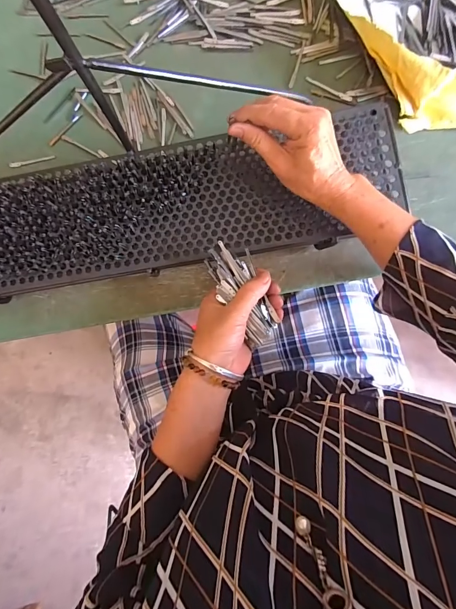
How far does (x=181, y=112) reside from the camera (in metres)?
0.43

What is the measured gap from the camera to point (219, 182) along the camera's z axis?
371 millimetres

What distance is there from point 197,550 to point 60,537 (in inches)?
48.56

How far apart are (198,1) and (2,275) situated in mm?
463

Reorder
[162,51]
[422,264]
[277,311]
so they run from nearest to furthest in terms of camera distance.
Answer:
[422,264]
[277,311]
[162,51]

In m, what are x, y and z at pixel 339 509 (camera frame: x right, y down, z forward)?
(0.068, 0.127, 0.242)

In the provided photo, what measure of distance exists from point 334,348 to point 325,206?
8.74 inches

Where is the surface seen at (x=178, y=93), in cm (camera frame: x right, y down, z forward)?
(-7.1, -30.1, 42.9)

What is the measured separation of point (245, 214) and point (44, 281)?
0.25 meters

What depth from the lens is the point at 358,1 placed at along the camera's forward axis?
41.1cm

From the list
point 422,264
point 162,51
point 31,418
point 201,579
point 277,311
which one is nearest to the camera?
point 201,579

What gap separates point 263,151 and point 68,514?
4.180 ft

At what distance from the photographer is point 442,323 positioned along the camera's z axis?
326 millimetres

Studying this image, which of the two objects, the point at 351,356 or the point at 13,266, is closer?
the point at 13,266

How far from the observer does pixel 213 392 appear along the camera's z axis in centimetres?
33.1

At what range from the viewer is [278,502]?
277mm

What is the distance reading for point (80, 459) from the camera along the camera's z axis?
1.11 metres

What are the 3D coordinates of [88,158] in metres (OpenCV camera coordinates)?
(-0.198, -0.209, 0.426)

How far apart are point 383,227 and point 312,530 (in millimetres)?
245

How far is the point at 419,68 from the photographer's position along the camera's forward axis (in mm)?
372

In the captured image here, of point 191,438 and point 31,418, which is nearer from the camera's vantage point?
point 191,438

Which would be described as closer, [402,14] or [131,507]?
[131,507]

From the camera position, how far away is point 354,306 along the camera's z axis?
0.50 m
